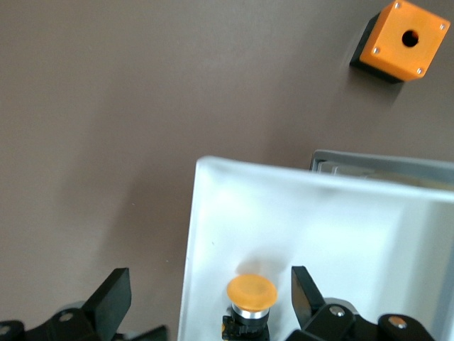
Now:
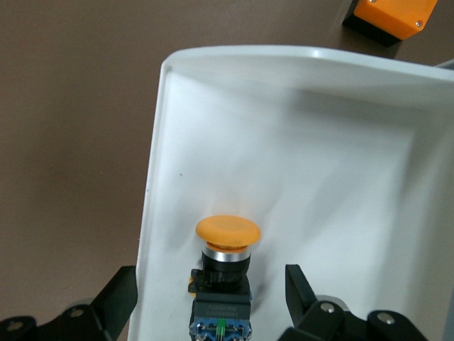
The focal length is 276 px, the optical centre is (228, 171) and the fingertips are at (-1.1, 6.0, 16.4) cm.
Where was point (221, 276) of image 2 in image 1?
[248, 328]
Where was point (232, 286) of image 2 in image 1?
[255, 334]
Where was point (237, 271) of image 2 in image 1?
[259, 324]
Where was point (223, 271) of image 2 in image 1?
[249, 325]
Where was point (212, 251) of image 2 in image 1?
[239, 309]
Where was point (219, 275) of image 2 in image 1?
[246, 328]
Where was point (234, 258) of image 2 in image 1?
[257, 316]
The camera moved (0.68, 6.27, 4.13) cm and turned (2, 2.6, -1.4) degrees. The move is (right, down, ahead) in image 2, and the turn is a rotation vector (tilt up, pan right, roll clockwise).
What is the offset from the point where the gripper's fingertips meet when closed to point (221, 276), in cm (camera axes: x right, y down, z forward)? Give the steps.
Same point in image 1: (248, 328)
Lens distortion: small
With the camera's turn undone = (248, 328) rotated by (-2, -2.6, 1.4) degrees = (232, 341)
Parallax in y = 341 - 276 = 65 px
Pixels from centre = 341 - 171 = 170 px
Depth = (focal length · move down - pixels from centre · move ahead) / parallax = (276 · 6.27 - 170 · 4.13) / 65 = (1730.52 - 702.1) / 65 = 1028.42 / 65 = 15.8 cm
Right of the camera = (x - centre x) · depth / focal length = (221 - 228) · 15.8 / 276 = -0.4 cm
Down from the camera = (y - centre y) · depth / focal length = (276 - 171) · 15.8 / 276 = 6.0 cm
Offset = (right, down, depth) - fingertips = (-0.4, 6.0, 15.8) - (-1.1, 6.0, 16.4) = (0.7, 0.0, -0.6) cm
Between the fingers? yes
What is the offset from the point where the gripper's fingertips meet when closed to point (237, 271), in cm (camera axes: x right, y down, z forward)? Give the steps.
Same point in image 1: (259, 324)
Lens distortion: small
With the camera's turn undone = (259, 324) rotated by (-2, -2.6, 1.4) degrees = (243, 337)
Parallax in y = 337 - 271 = 66 px
Pixels from centre = 337 - 171 = 166 px
Depth = (focal length · move down - pixels from centre · move ahead) / parallax = (276 · 6.27 - 166 · 4.13) / 66 = (1730.52 - 685.58) / 66 = 1044.94 / 66 = 15.8 cm
Right of the camera = (x - centre x) · depth / focal length = (237 - 228) · 15.8 / 276 = 0.5 cm
Down from the camera = (y - centre y) · depth / focal length = (271 - 171) · 15.8 / 276 = 5.7 cm
Offset = (right, down, depth) - fingertips = (0.5, 5.7, 15.8) - (-1.1, 6.0, 16.4) = (1.6, -0.3, -0.6) cm
Between the fingers? yes
